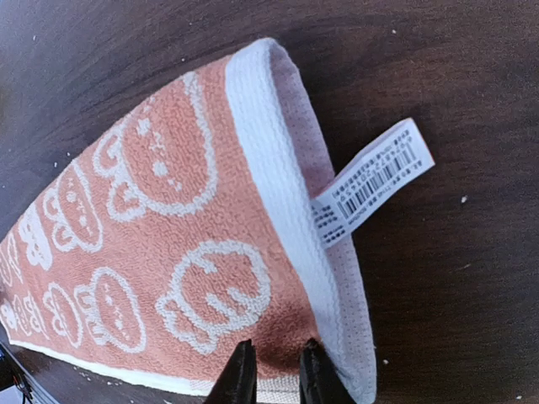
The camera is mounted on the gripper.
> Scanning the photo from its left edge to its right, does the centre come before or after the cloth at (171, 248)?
after
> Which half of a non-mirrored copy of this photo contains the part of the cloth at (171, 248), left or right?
left
